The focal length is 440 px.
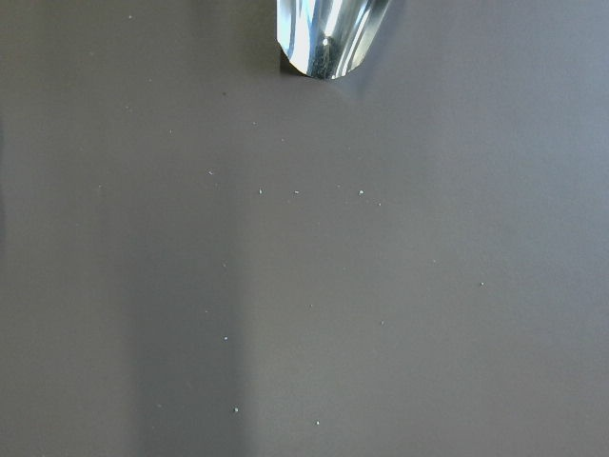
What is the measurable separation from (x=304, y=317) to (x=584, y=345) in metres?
0.228

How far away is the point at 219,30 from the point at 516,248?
0.967ft

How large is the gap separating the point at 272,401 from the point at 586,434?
25.6 cm

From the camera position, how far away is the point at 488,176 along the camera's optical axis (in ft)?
1.156

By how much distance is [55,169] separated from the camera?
0.351 m

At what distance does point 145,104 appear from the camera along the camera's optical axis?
0.351 m

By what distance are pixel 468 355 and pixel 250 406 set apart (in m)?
0.180

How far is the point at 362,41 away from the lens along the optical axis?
13.11 inches

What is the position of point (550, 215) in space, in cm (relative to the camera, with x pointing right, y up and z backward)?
(19.6, 0.9, -35.3)

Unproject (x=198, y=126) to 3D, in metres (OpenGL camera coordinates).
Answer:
(-0.086, 0.081, -0.352)

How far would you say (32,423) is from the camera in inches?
13.90

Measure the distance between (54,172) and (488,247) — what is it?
353 mm

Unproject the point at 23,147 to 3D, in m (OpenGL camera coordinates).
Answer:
(-0.226, 0.064, -0.351)

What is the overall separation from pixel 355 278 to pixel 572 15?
0.273m

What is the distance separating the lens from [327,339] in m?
0.354

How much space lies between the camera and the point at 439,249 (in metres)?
0.353

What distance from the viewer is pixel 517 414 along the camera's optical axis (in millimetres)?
355

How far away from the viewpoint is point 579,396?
35.5cm
